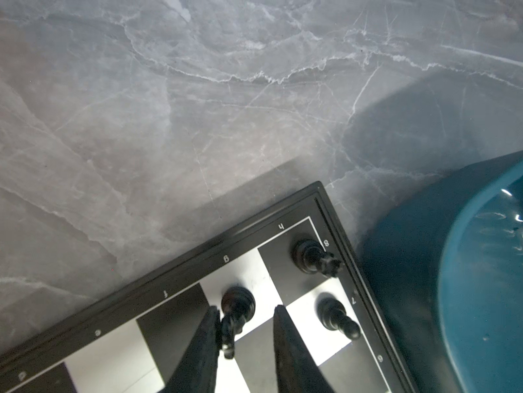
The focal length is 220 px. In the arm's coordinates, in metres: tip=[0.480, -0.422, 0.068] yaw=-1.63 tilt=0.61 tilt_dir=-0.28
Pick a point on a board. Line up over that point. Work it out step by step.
Board: pixel (104, 357)
Where the gripper would land: (240, 305)
Error right in the image ~ -0.067 m
Error up in the image ~ -0.024 m
Image right, in the arm's axes = (cos(yaw), sin(yaw)) = (cos(-1.63), sin(-1.63)) = (-0.059, -0.998)
Image up, in the arm's axes = (-sin(yaw), cos(yaw)) = (0.998, -0.059)
Move = error right * image right + error up * image up = -0.067 * (-0.059, -0.998) + (-0.024) * (0.998, -0.059) = (-0.020, 0.068) m
New position = tip + move = (0.480, -0.422) + (-0.020, 0.068) = (0.460, -0.354) m
Length of the move = sqrt((-0.020)**2 + 0.068**2) = 0.071 m
Lined up before the move (within 0.02 m)? 0.071 >= 0.02, so no
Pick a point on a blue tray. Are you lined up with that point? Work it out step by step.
Blue tray: pixel (501, 306)
Where the gripper would land: (240, 305)
Error right in the image ~ 0.202 m
Error up in the image ~ -0.020 m
Image right, in the arm's axes = (cos(yaw), sin(yaw)) = (cos(-1.63), sin(-1.63)) = (-0.059, -0.998)
Image up, in the arm's axes = (-sin(yaw), cos(yaw)) = (0.998, -0.059)
Move = error right * image right + error up * image up = 0.202 * (-0.059, -0.998) + (-0.020) * (0.998, -0.059) = (-0.032, -0.200) m
New position = tip + move = (0.480, -0.422) + (-0.032, -0.200) = (0.448, -0.622) m
Length of the move = sqrt((-0.032)**2 + (-0.200)**2) = 0.203 m
Lined up (within 0.02 m)? 0.203 >= 0.02, so no
